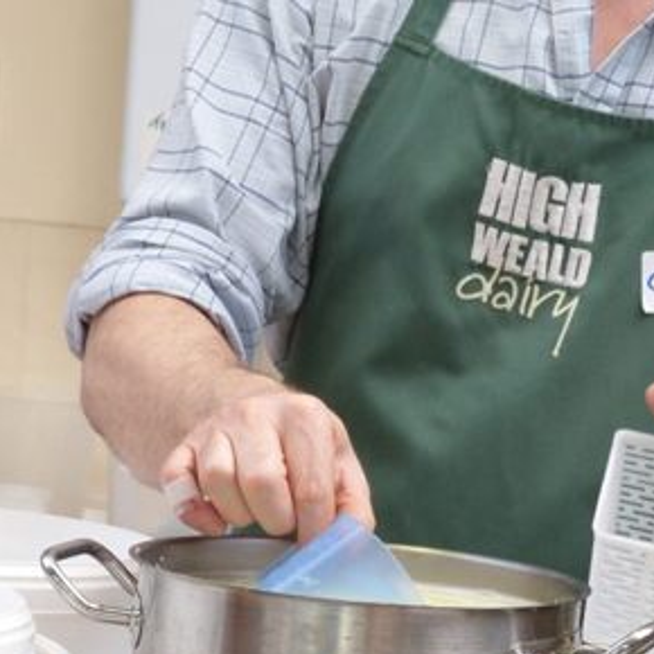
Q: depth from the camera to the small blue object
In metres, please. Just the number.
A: 1.36
